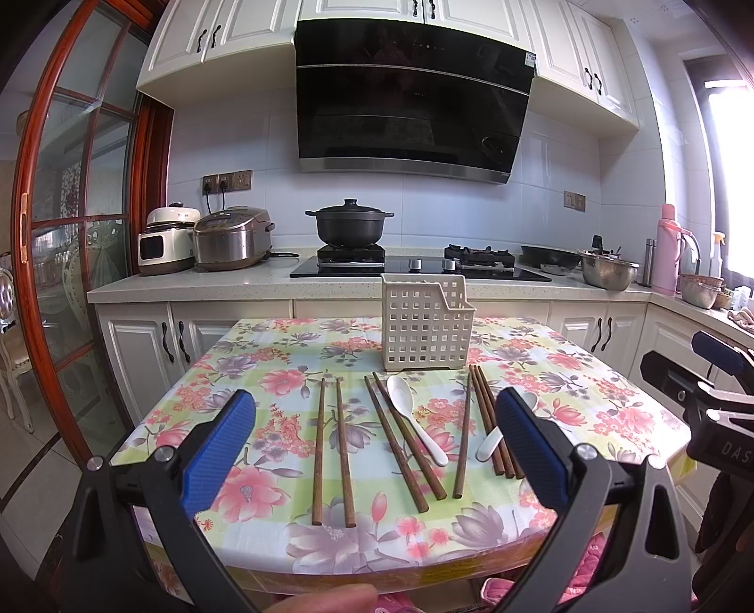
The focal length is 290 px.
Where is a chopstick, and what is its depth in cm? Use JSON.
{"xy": [412, 484], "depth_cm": 24.4}
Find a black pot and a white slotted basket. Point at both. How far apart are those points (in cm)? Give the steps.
Black pot: pixel (349, 224), depth ≈ 87.4 cm
White slotted basket: pixel (428, 316), depth ≈ 44.7 cm
Offset across the image ≈ 31.9 cm
Depth offset = 87.4 - 44.7 = 42.7 cm
Distance = sqrt(offset across the image^2 + depth offset^2) = sqrt(31.9^2 + 42.7^2) = 53.3 cm
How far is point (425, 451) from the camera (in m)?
0.293
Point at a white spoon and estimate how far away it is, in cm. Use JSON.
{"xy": [399, 390], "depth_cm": 39.0}
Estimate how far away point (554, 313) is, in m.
0.789
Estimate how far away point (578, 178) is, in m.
1.217
